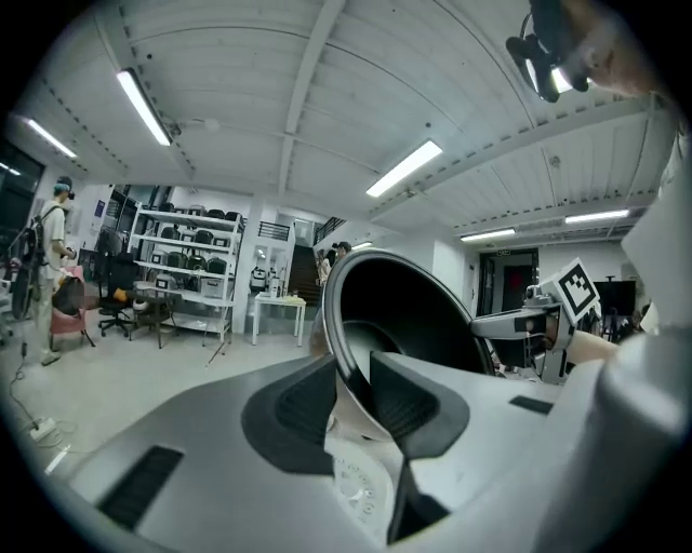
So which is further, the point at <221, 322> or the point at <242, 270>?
The point at <242, 270>.
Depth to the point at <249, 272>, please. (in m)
2.72 m.
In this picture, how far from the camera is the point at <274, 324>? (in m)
3.03 m.
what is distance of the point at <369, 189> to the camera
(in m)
2.10 m.
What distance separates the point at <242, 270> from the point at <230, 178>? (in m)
1.81 m.
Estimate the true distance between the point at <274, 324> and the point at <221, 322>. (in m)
1.09 m.
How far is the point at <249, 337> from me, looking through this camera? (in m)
2.48 m.
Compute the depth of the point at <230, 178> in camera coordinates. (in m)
2.44 m.
